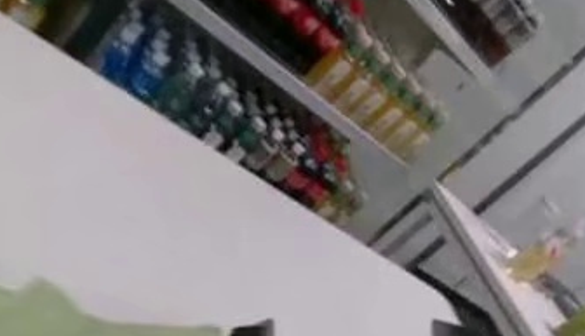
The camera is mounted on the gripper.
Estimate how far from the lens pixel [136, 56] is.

4.3 feet

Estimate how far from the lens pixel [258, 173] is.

5.1 feet

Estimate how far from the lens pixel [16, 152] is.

1.2 feet

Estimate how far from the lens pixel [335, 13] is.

4.5 feet

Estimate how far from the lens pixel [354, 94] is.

4.9 feet

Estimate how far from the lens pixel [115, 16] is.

3.7 feet

